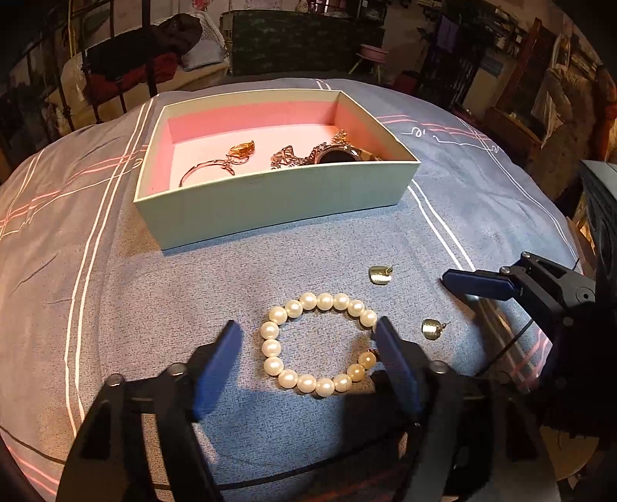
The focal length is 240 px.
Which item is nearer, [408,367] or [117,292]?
[408,367]

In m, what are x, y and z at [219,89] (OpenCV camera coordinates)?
(-0.161, -0.309, 0.324)

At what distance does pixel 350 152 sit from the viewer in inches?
6.65

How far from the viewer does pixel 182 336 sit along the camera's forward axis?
0.117 meters

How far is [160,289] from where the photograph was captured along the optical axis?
13.0cm

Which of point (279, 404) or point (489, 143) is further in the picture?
point (489, 143)

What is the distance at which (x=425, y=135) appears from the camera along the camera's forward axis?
288 millimetres

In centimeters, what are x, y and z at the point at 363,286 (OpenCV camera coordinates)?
(3.5, 1.7, 14.8)

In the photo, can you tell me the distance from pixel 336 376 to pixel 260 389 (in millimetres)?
40

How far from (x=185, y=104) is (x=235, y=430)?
0.900ft

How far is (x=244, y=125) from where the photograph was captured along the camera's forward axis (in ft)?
0.758

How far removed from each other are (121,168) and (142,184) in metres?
0.166

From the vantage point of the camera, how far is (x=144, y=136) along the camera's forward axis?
0.236 meters

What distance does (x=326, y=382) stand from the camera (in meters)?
0.110

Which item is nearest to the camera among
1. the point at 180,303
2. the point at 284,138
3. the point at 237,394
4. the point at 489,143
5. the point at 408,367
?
the point at 408,367

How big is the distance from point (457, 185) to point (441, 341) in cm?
20.1

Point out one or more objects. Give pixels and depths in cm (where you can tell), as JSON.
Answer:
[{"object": "blue-grey striped bedspread", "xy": [115, 293], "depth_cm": 12.3}, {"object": "pale green pink-lined box", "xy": [270, 200], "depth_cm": 14.6}, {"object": "white pearl bracelet", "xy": [317, 347]}]

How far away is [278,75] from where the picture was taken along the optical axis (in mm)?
1820
